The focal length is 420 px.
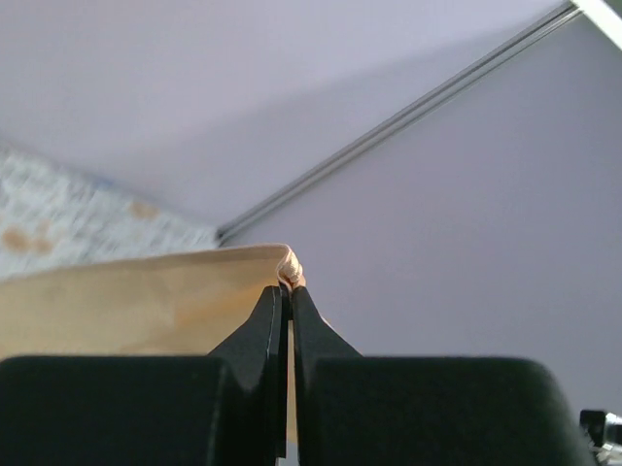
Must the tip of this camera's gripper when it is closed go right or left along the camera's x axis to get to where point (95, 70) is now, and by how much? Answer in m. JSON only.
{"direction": "left", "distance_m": 0.318}

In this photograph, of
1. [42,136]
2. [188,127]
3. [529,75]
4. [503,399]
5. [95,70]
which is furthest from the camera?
[529,75]

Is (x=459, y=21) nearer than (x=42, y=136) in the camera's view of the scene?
No

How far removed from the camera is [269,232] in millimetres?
1093

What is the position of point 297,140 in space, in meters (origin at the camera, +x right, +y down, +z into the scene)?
(-0.030, -0.205, 0.925)

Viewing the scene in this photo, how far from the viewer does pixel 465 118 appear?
928 mm

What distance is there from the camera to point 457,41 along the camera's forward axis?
825 millimetres

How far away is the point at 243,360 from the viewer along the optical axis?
7.9 cm

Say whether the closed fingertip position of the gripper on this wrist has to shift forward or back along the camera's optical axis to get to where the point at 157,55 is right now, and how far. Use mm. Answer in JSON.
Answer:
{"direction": "forward", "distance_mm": 485}

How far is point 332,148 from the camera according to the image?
99.8 cm

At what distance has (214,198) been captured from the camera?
1.00 meters

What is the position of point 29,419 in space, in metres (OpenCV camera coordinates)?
(-0.021, 0.014, 0.030)

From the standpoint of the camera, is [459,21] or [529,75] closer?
[459,21]

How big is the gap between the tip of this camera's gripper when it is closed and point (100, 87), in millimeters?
643

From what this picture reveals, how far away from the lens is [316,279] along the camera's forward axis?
1.00 m

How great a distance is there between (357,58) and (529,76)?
1.279ft

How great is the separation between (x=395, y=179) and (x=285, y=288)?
0.87 m

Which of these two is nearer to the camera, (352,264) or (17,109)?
(17,109)

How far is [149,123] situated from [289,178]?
1.276ft

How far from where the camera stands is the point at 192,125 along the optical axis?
78.0 cm

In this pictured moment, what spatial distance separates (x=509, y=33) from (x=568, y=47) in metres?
0.13

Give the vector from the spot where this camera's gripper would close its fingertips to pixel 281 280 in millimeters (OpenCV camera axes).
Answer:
(-3, -3, 7)

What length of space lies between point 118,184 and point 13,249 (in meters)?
0.28

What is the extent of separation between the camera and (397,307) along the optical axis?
900mm

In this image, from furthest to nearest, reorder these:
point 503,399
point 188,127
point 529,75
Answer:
point 529,75
point 188,127
point 503,399

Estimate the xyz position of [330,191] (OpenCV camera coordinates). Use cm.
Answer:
(4.8, -10.2, 103.7)

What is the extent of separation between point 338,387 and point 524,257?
35.05 inches
